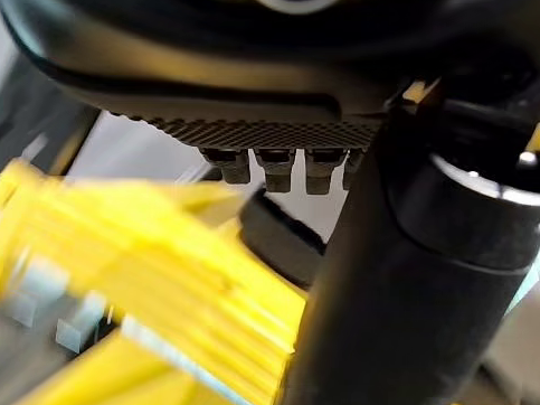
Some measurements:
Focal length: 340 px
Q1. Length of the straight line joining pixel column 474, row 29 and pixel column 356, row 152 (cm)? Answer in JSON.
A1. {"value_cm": 5.8}

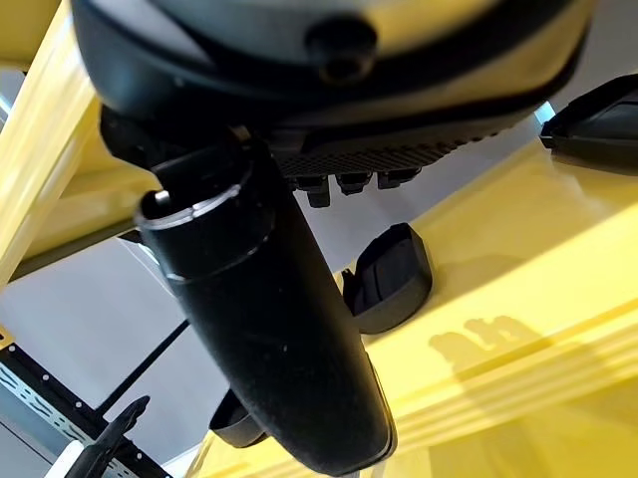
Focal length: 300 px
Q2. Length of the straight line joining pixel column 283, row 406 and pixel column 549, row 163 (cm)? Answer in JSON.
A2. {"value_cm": 47.7}

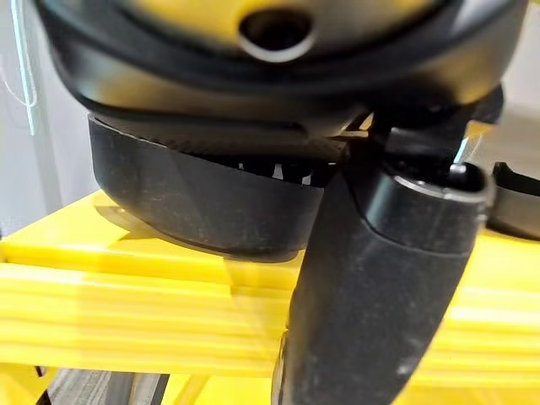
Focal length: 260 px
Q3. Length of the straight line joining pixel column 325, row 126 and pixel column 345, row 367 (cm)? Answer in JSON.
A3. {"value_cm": 6.2}

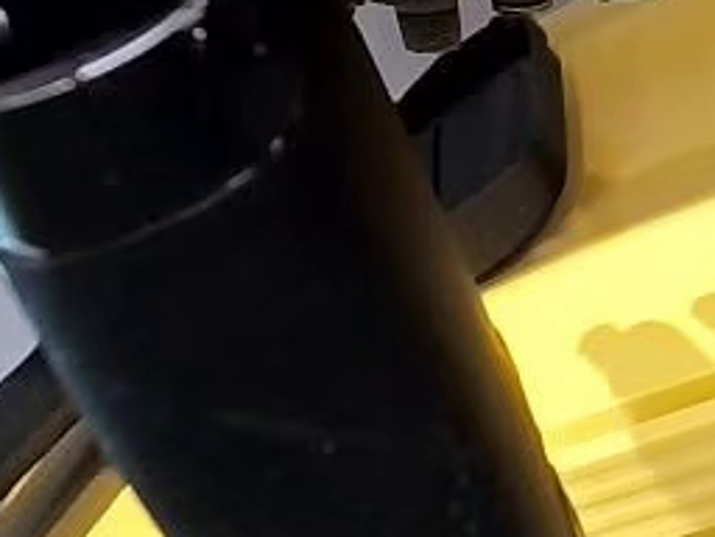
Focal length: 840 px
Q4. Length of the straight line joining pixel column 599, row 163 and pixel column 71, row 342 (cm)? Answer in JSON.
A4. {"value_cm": 34.9}

